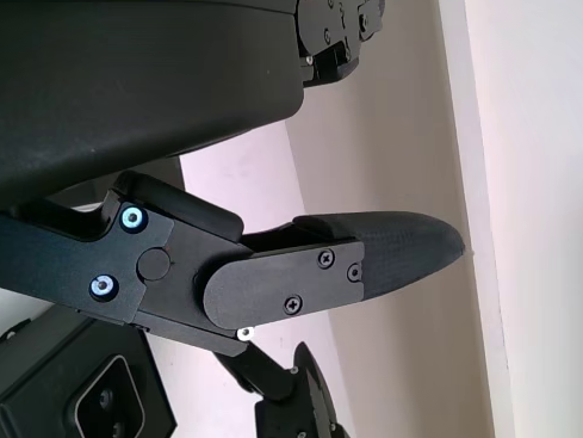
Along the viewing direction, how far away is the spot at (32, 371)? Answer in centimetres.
14.2
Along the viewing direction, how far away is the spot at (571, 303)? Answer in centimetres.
55.9
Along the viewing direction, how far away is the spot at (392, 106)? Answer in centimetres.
49.1
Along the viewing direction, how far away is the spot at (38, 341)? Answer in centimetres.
15.9
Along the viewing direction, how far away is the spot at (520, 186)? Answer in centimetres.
51.4
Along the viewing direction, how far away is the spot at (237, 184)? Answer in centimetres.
38.7
